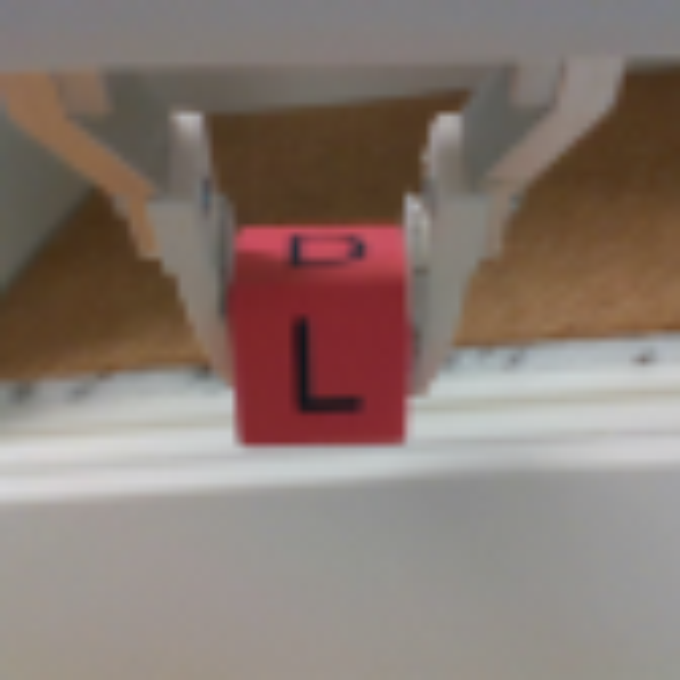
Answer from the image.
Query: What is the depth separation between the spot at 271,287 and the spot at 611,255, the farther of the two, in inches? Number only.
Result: 4.5
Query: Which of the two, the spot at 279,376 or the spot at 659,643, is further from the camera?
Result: spot at 659,643
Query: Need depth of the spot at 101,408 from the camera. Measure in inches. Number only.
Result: 10.4
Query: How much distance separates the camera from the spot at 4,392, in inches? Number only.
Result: 10.8
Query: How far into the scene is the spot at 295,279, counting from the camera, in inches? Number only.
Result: 7.1
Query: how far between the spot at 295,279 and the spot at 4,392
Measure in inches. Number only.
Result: 5.6
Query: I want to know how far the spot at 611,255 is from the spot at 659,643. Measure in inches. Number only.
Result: 4.9
